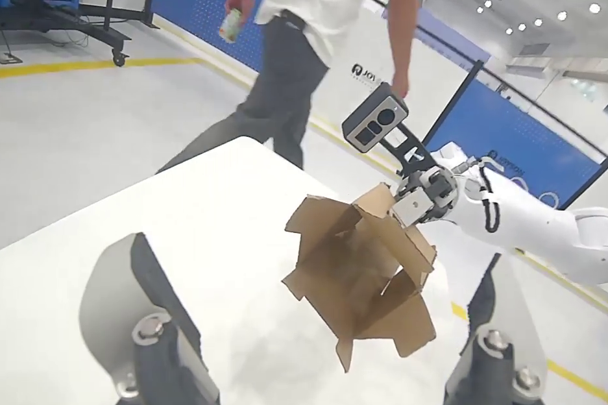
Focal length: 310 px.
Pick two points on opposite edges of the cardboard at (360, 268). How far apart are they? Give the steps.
Physical size ≈ 13.0 cm
Opposite edges: (310, 196), (417, 349)
Apparent size = √((417 − 310)² + (349 − 196)²) = 187 px
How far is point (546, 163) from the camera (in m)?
2.756
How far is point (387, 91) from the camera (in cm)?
30.2
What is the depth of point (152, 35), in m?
2.802
